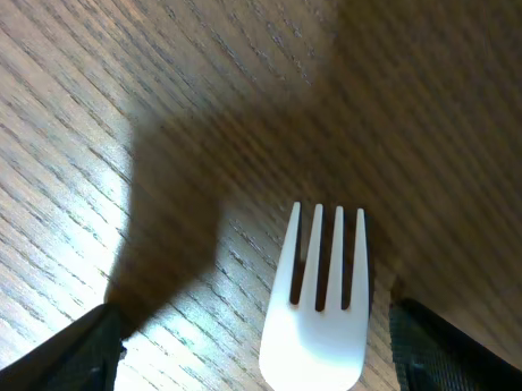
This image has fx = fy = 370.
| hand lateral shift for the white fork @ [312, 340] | right 1 cm |
